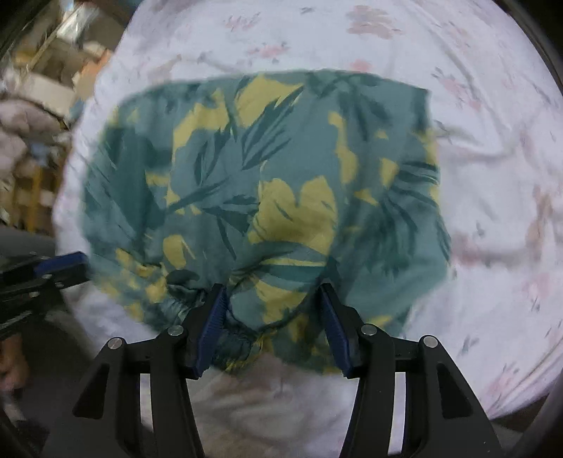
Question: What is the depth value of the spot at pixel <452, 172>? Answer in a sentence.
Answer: The camera is separated from the spot at pixel <452, 172> by 106 millimeters.

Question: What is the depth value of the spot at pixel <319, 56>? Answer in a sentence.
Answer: The camera is separated from the spot at pixel <319, 56> by 134 millimeters.

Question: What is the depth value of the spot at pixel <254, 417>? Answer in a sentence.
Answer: The camera is separated from the spot at pixel <254, 417> by 125 millimeters.

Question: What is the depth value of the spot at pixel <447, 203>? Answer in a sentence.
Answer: The camera is separated from the spot at pixel <447, 203> by 108 millimeters.

